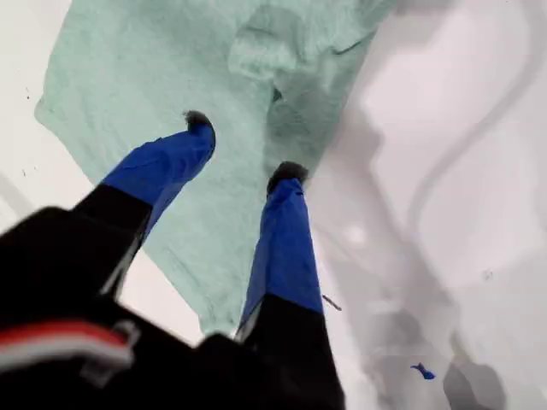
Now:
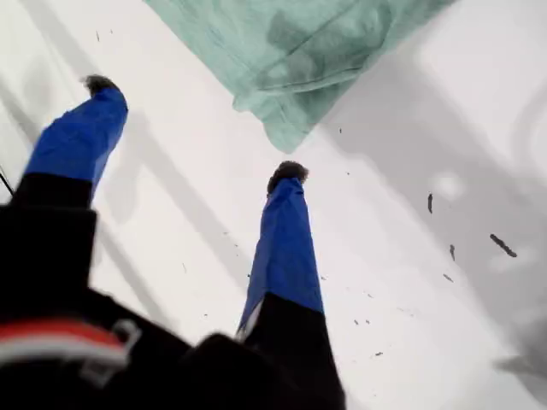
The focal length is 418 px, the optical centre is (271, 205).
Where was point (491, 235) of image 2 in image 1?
hidden
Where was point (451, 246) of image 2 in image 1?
hidden
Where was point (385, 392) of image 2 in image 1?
out of view
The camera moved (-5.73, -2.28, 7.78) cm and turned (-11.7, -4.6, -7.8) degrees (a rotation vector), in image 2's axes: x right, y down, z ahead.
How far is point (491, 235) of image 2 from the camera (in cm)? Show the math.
Same point in image 1: hidden, so can't triangulate
Depth ≈ 20.4 cm
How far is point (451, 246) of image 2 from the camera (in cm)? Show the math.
Same point in image 1: hidden, so can't triangulate
Depth ≈ 21.8 cm
